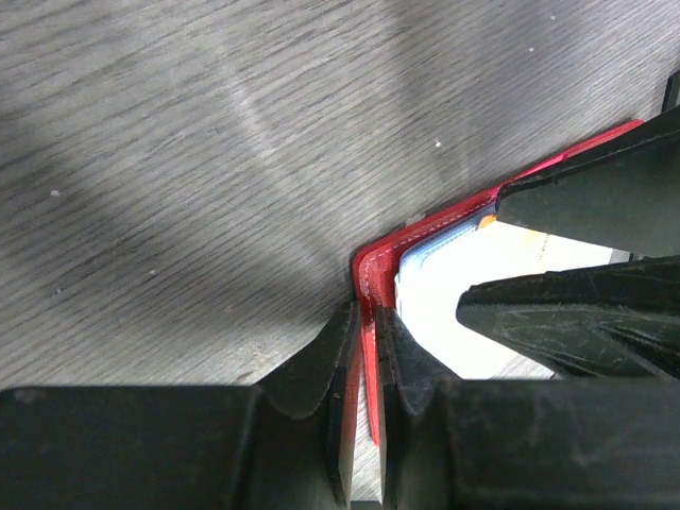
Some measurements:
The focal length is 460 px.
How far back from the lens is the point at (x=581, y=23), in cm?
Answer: 15.0 cm
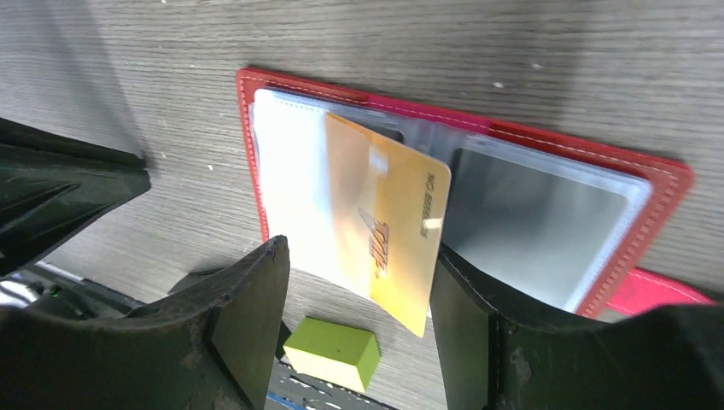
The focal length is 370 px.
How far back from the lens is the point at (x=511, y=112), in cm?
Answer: 11.8 cm
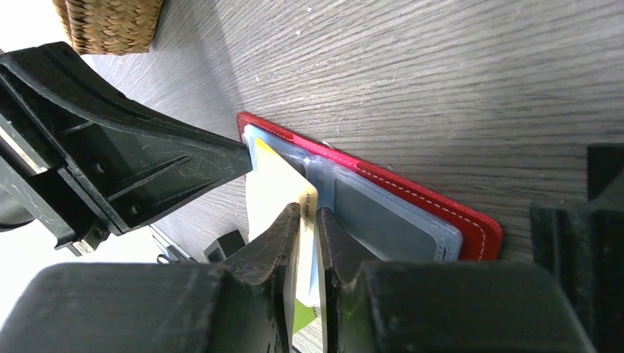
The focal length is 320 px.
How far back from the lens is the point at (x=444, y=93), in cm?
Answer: 9.6 cm
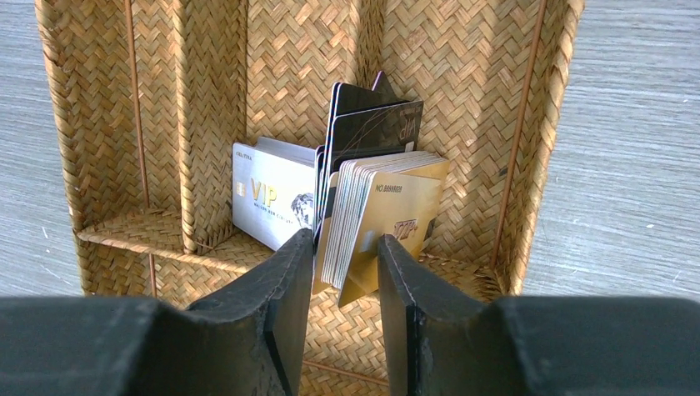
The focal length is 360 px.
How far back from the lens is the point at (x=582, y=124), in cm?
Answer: 18.7 cm
